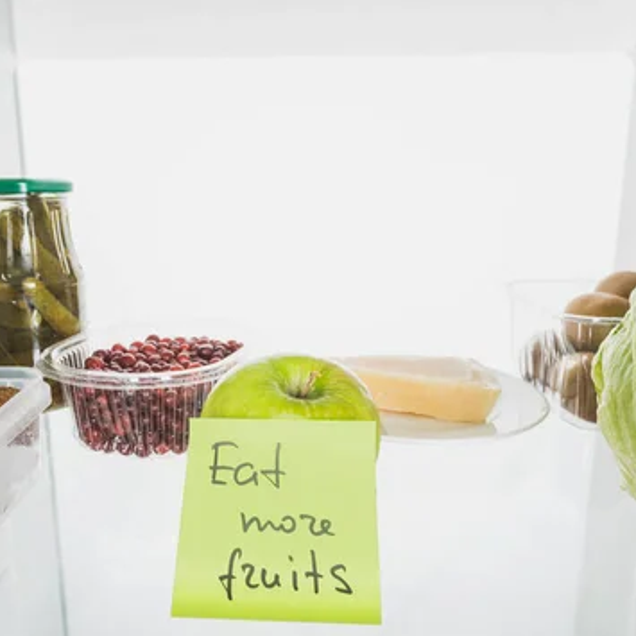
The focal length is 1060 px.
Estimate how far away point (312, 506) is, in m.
0.45
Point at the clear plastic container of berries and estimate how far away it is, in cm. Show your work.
Pixel: (138, 386)
Edge pixels: (65, 395), (240, 360)
Span in the image = √((240 - 65)² + (395 - 360)²) = 178 px
Real span ≈ 10.5 cm
Distance from the camera = focal length × real span / span in the image = 1060 × 10.5 / 178 = 62.5 cm
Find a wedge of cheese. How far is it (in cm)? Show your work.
Pixel: (429, 386)
Edge pixels: (341, 360), (498, 398)
Span in the image = √((498 - 341)² + (398 - 360)²) = 162 px
Real span ≈ 9.9 cm
Distance from the camera = focal length × real span / span in the image = 1060 × 9.9 / 162 = 64.8 cm
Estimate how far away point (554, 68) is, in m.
0.77
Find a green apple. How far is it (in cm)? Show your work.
Pixel: (292, 393)
Edge pixels: (212, 391), (371, 398)
Span in the image = √((371 - 212)² + (398 - 391)²) = 159 px
Real span ≈ 8.1 cm
Distance from the camera = focal length × real span / span in the image = 1060 × 8.1 / 159 = 54.0 cm
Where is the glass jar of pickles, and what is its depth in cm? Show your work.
Pixel: (22, 271)
Edge pixels: (18, 180), (54, 407)
Span in the image = √((54 - 18)² + (407 - 180)²) = 230 px
Real span ≈ 14.6 cm
Distance from the camera = focal length × real span / span in the image = 1060 × 14.6 / 230 = 67.3 cm
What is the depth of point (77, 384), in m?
0.61
